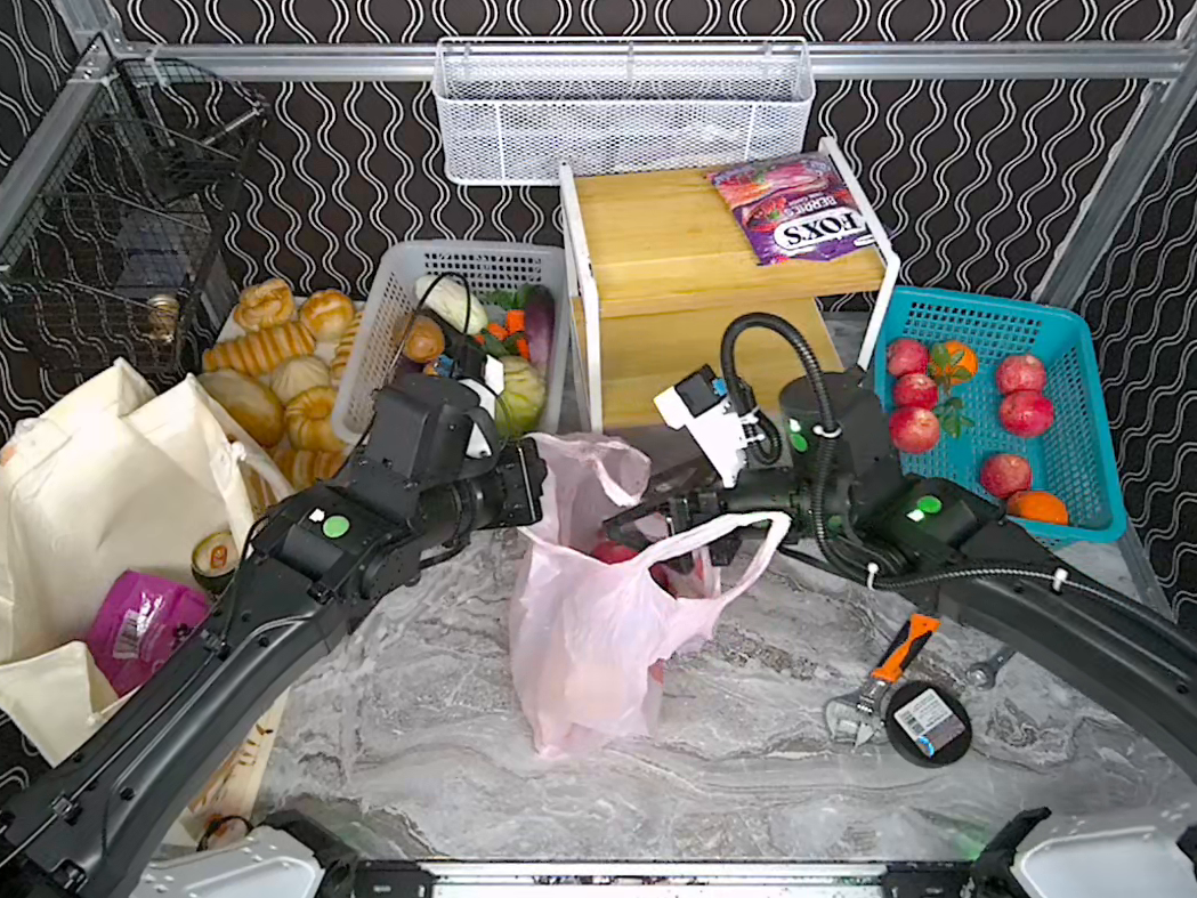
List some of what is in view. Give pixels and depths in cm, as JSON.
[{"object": "purple Fox's candy bag", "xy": [800, 207], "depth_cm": 81.9}, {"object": "red apple", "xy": [1025, 414], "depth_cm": 105.8}, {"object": "black round tape measure", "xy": [928, 725], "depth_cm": 84.8}]
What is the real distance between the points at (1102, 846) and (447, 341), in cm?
86.7
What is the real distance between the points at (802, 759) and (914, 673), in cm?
15.7
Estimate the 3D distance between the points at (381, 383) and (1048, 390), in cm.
85.5
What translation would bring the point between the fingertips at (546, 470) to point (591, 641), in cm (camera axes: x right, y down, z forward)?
4.1, 13.6, -6.1
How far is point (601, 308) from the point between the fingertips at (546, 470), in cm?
15.5
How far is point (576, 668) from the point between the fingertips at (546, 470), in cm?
17.1
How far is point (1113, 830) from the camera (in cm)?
57.2
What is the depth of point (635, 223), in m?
0.845
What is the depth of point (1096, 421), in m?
0.988
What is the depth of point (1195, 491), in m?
0.941
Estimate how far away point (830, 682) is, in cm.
89.9
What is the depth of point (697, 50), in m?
0.972
